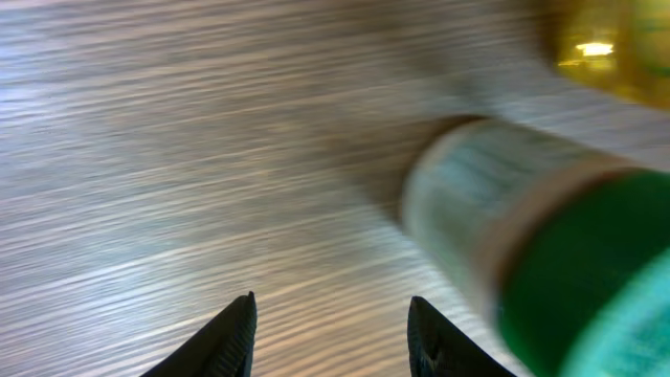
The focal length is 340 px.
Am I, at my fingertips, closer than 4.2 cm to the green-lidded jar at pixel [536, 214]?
No
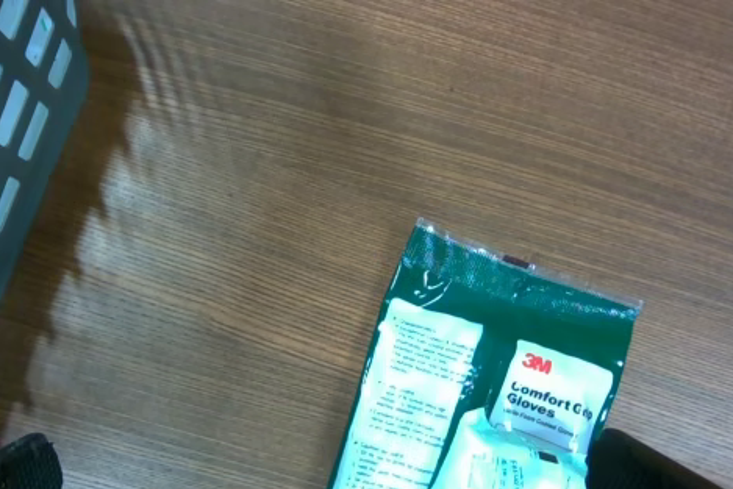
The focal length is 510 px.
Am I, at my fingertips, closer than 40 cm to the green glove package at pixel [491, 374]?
Yes
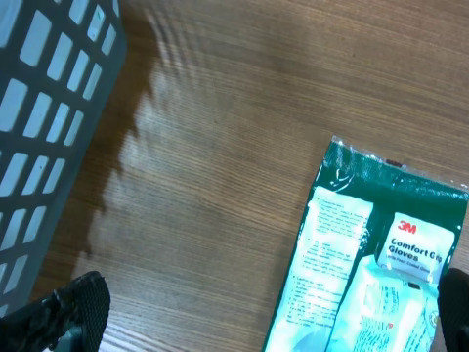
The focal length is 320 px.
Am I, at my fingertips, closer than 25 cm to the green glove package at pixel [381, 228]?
Yes
